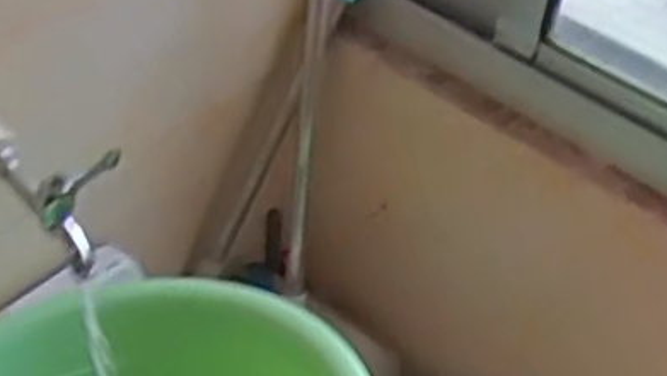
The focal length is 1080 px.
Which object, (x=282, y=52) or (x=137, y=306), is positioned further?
(x=282, y=52)

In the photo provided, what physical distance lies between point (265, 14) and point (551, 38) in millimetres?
278

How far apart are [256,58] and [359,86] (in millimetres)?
146

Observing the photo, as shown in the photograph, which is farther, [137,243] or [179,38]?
[137,243]

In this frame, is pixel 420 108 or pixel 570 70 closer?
pixel 570 70

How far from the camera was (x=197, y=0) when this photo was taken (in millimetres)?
1022

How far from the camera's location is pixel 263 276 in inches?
53.21

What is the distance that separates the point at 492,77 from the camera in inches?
43.17

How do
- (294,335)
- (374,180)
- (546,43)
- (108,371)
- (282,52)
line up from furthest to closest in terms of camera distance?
(374,180) → (282,52) → (546,43) → (294,335) → (108,371)

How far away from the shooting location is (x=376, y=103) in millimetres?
1219

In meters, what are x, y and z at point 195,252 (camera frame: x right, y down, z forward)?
(-0.157, 0.073, 1.224)

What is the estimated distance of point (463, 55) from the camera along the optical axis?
3.713 ft

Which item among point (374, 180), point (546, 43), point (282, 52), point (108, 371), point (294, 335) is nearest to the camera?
point (108, 371)

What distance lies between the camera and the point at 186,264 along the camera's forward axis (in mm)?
1224

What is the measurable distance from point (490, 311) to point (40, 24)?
0.627 meters

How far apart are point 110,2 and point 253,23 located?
7.18 inches

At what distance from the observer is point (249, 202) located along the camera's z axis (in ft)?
4.049

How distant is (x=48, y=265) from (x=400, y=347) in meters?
0.454

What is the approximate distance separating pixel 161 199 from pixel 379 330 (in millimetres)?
320

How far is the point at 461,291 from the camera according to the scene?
1.267m

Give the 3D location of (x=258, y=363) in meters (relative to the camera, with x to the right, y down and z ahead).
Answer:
(-0.067, 0.157, 0.962)

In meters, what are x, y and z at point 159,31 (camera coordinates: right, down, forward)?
(-0.161, -0.144, 0.998)

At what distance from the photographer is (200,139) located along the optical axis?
3.659 ft
